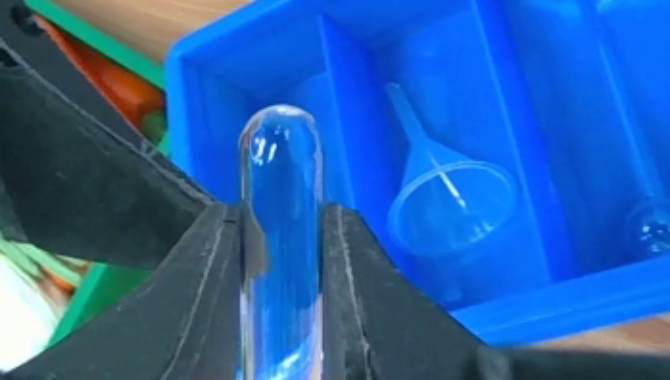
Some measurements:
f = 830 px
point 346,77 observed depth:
17.4 inches
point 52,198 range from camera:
8.0 inches
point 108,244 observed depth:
8.2 inches
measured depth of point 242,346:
5.3 inches
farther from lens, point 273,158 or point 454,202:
point 454,202
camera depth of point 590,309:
12.6 inches
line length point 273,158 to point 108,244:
3.4 inches
